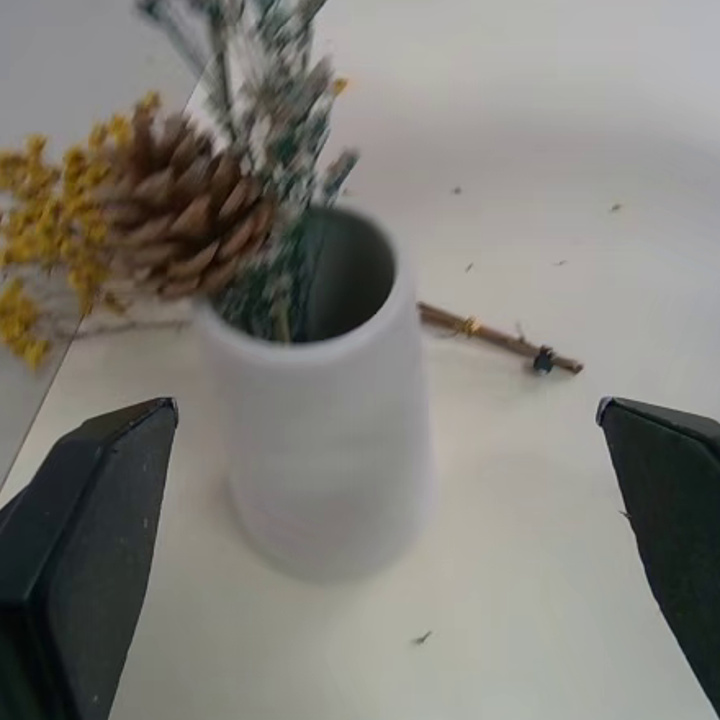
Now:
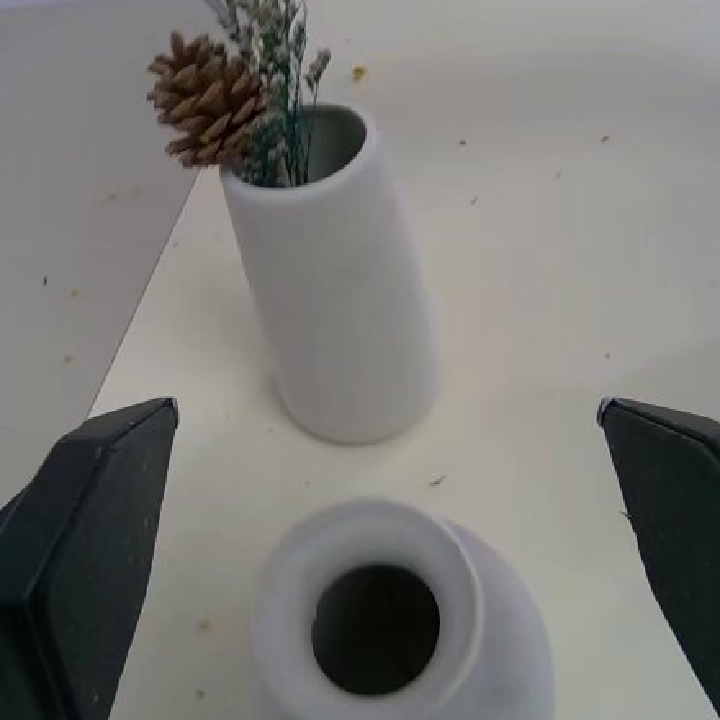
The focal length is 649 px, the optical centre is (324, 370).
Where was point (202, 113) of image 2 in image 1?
[176, 240]
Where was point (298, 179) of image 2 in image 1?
[298, 312]
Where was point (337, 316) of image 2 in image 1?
[331, 477]
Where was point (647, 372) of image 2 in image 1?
hidden
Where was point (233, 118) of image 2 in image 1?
[221, 249]
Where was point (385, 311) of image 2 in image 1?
[388, 466]
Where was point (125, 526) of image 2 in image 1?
on the gripper
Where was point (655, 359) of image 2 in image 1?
hidden
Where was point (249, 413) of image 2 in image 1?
[198, 523]
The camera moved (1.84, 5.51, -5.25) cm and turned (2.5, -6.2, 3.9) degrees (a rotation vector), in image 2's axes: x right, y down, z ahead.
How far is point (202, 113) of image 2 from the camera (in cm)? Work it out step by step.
Match in image 1: (176, 240)
Lens distortion: small
Without the rotation = (176, 240) rotated by (-2.5, 6.2, -3.9) degrees = (242, 279)
Disparity in y = 279 - 113 = 166 px
Pixels from centre = 279 - 370 = -91 px
Depth = (focal length * move down - pixels from centre * move ahead) / disparity = (649 * 5.51 - (-91) * (-5.25)) / 166 = (3575.99 - 477.75) / 166 = 3098.24 / 166 = 18.7 cm
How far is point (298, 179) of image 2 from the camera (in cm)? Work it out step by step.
Match in image 1: (298, 312)
Lens distortion: small
Without the rotation = (298, 312) rotated by (-2.5, 6.2, -3.9) degrees = (365, 340)
Disparity in y = 340 - 179 = 161 px
Pixels from centre = 340 - 370 = -30 px
Depth = (focal length * move down - pixels from centre * move ahead) / disparity = (649 * 5.51 - (-30) * (-5.25)) / 161 = (3575.99 - 157.5) / 161 = 3418.49 / 161 = 21.2 cm
